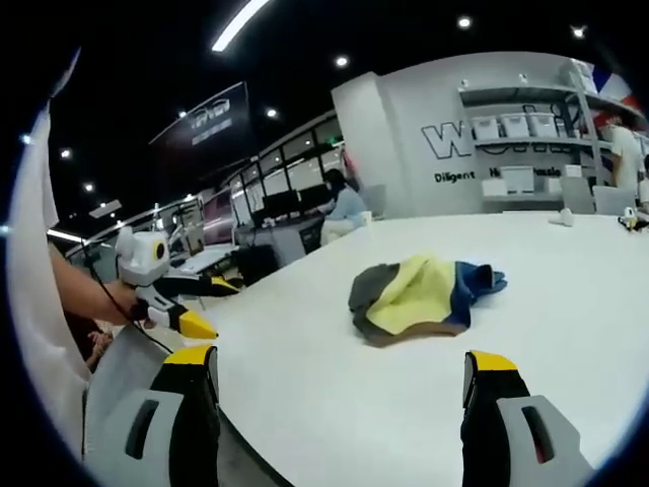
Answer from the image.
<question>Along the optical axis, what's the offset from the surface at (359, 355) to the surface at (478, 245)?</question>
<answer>270 mm</answer>
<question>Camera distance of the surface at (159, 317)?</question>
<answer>199 mm</answer>
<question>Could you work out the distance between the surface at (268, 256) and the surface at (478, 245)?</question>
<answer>2575 mm</answer>
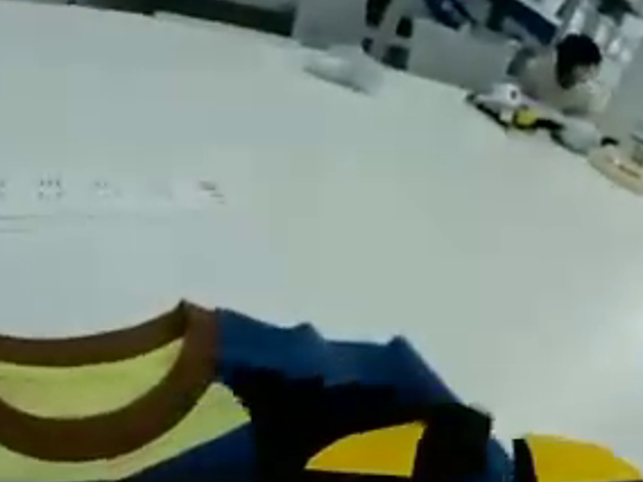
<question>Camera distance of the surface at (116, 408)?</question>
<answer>179 mm</answer>
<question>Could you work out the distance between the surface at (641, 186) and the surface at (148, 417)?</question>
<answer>1184 mm</answer>
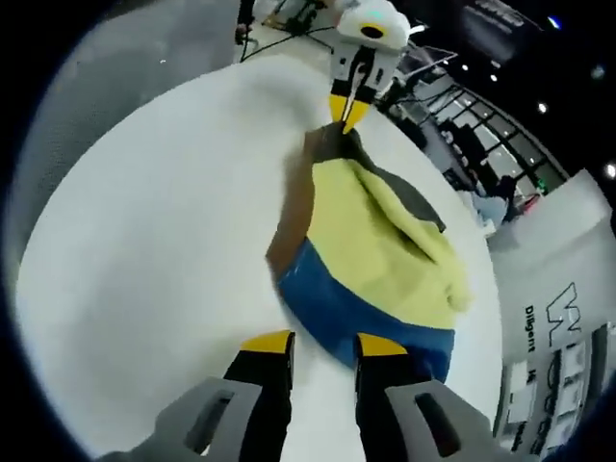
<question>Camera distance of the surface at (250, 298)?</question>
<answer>124 mm</answer>
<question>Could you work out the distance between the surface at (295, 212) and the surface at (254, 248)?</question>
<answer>52 mm</answer>
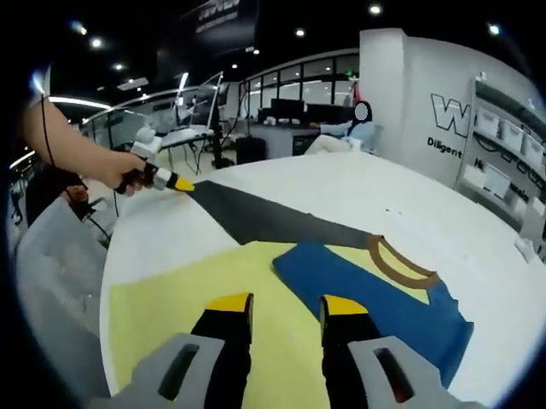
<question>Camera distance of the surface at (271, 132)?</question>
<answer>2293 mm</answer>
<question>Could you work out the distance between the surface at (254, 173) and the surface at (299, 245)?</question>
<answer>353 mm</answer>
